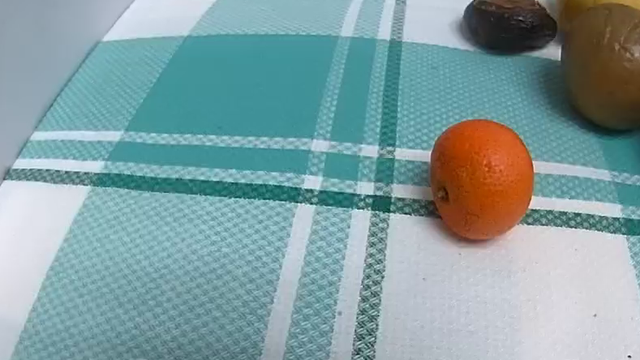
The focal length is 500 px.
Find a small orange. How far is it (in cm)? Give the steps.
Location: (480, 165)
Edges: (481, 119), (481, 239)
Size in pixels = 239 - 119 = 120 px
Physical size ≈ 3.2 cm
Depth = focal length * physical size / size in pixels = 500 * 3.2 / 120 = 13.3 cm
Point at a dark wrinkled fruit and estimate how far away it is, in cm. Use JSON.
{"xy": [503, 18], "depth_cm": 19.1}
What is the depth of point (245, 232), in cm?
14.5
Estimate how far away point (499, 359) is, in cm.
11.8
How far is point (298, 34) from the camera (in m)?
0.215
